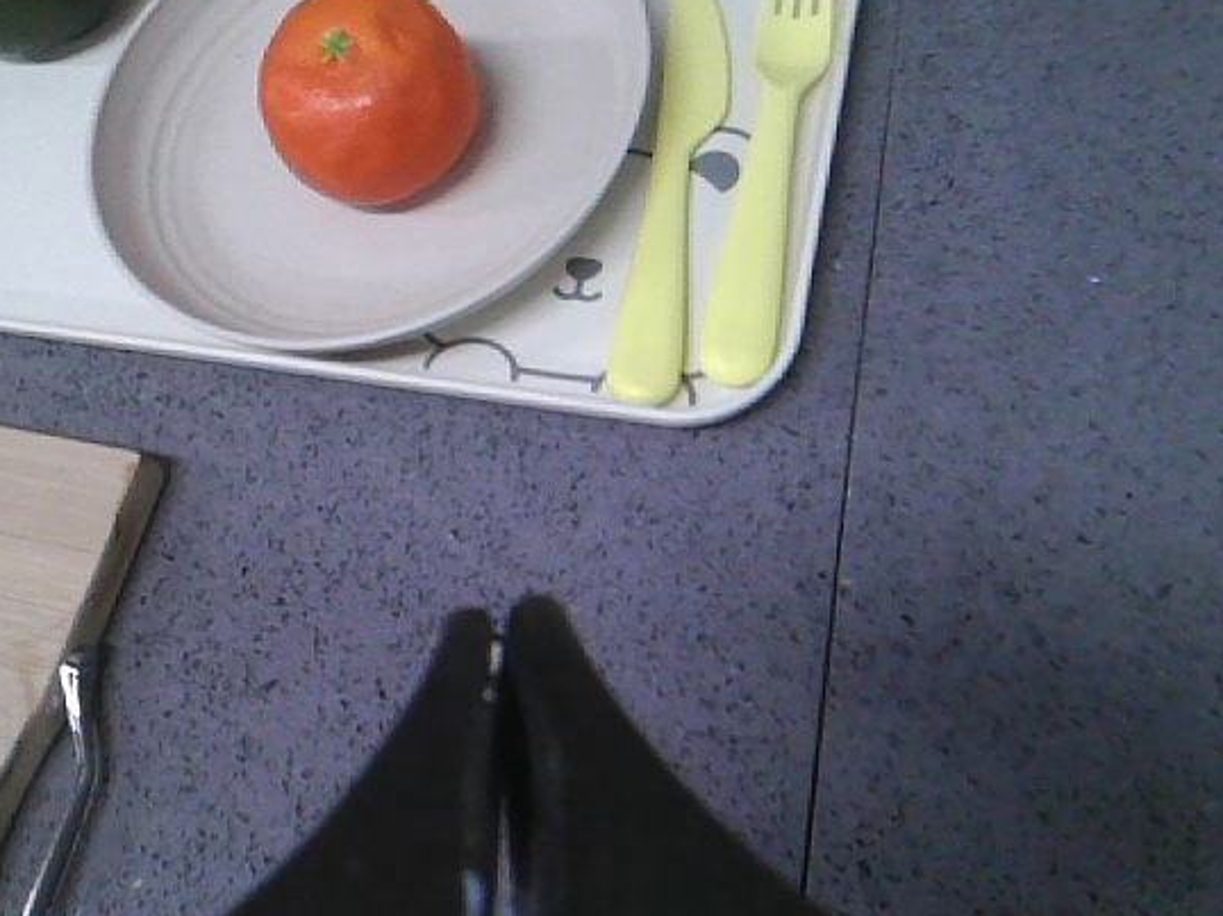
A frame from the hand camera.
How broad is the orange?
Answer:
67 millimeters
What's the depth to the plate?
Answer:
387 millimeters
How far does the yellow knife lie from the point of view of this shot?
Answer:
363 millimeters
